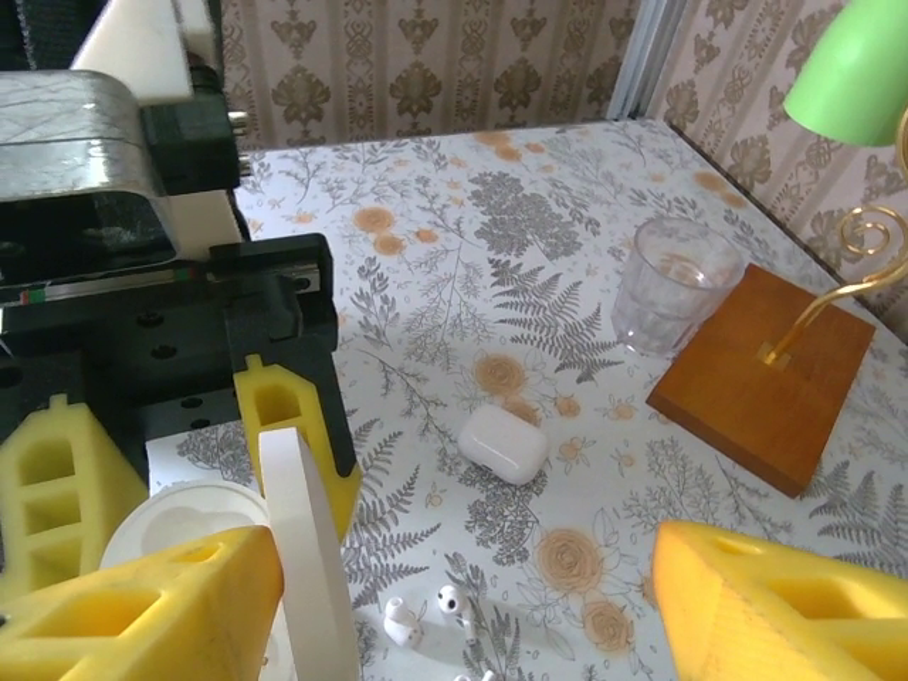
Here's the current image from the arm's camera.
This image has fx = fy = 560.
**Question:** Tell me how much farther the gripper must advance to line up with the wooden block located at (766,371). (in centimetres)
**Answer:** The wooden block located at (766,371) is 32.0 centimetres ahead.

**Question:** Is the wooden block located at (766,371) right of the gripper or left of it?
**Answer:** For the wooden block located at (766,371), it's right.

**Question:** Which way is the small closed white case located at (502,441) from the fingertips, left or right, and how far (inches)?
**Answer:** 1.2 inches to the right to line up with the small closed white case located at (502,441).

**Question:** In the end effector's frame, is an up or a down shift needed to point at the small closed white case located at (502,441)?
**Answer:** To aim directly at the small closed white case located at (502,441), the end effector must shift, in its own frame, down.

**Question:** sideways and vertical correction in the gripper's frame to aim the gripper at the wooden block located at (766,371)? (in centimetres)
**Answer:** In the gripper's own frame, pointing the fingers straight at the wooden block located at (766,371) calls for a shift of 25.0 centimetres to the right and 13.8 centimetres down.

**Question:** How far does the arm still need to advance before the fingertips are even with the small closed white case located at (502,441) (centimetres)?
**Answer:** Approximately 23.9 centimetres.

